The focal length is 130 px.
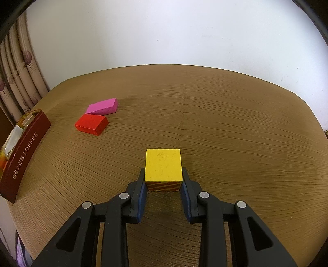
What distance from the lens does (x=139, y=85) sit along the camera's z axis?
0.27 meters

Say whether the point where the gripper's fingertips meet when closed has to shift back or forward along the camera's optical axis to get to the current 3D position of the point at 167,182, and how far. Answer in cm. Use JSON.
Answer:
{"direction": "back", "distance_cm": 3.1}

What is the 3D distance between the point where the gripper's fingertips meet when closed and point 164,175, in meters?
0.03

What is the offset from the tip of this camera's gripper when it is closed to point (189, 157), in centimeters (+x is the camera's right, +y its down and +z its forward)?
(3.4, -1.3, 3.5)

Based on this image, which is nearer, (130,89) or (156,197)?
(156,197)

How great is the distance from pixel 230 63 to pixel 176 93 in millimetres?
268

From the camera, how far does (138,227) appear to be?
0.360 ft

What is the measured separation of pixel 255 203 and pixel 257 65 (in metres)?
0.43

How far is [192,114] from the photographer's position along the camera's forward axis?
21.3cm

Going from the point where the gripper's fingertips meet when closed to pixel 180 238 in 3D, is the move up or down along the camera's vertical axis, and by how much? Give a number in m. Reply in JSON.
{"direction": "down", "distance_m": 0.064}

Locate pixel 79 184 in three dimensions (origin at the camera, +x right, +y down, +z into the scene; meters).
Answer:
(-0.118, 0.062, 0.141)

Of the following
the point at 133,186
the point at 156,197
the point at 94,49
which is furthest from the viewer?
the point at 94,49

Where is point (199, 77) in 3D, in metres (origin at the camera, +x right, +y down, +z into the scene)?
(0.096, -0.164, 0.290)

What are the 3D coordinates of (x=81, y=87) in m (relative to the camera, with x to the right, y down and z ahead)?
(-0.290, -0.189, 0.349)

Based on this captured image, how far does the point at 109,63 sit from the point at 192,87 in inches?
15.62

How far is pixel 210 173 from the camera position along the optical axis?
0.481 feet

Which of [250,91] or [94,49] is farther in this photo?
[94,49]

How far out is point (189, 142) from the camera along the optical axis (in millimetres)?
180

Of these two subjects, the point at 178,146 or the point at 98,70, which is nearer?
the point at 178,146

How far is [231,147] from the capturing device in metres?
0.17

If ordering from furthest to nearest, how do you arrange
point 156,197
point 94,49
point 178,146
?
point 94,49 > point 178,146 > point 156,197

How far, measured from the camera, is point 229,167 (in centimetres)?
14.8

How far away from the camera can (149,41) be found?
13.18 inches

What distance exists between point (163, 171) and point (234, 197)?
0.10 meters

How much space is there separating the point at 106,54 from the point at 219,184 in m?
0.57

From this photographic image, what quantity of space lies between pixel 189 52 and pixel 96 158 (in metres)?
0.41

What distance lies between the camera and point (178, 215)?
0.378 feet
